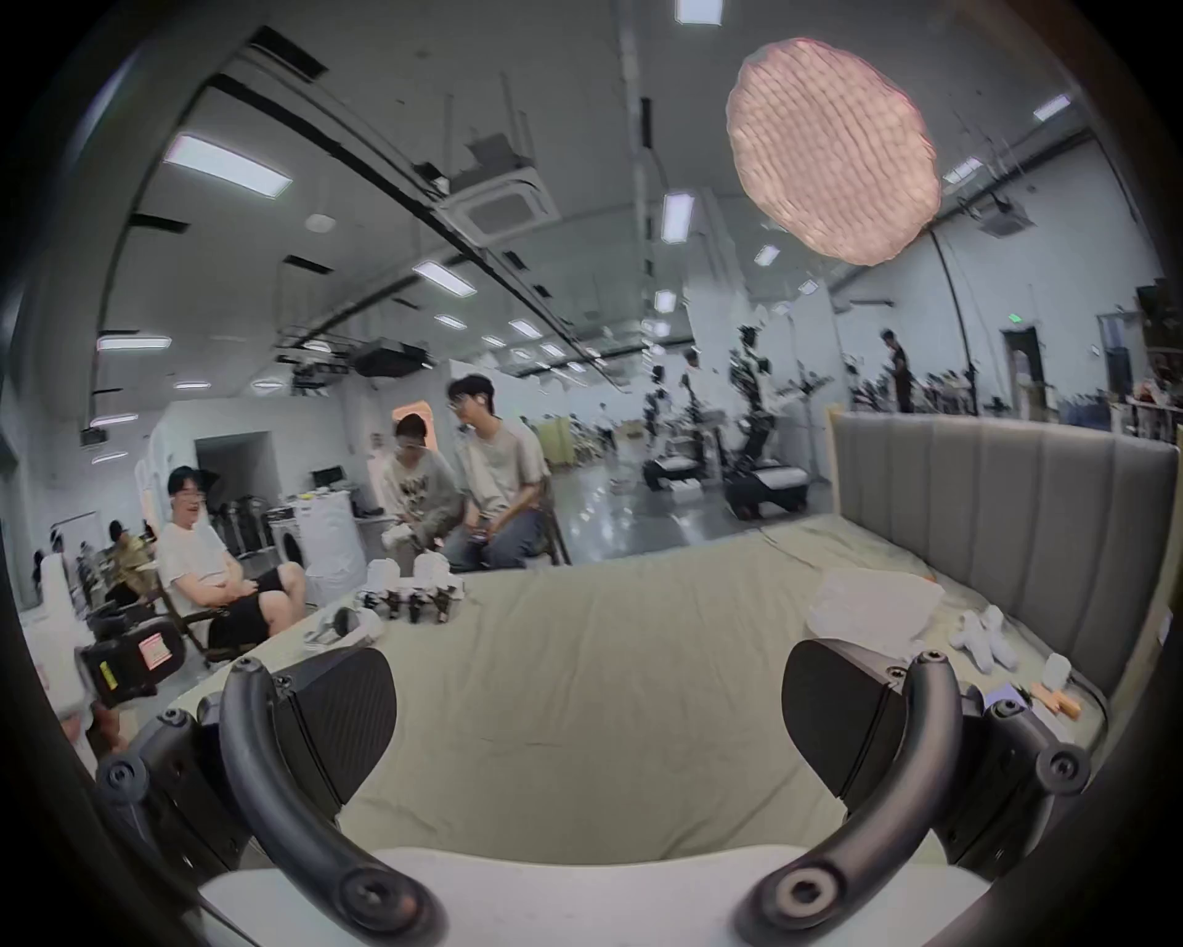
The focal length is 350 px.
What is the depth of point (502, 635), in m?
0.79
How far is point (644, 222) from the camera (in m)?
4.84
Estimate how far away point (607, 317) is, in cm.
765.6
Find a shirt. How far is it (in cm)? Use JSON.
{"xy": [499, 465], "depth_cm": 166.6}
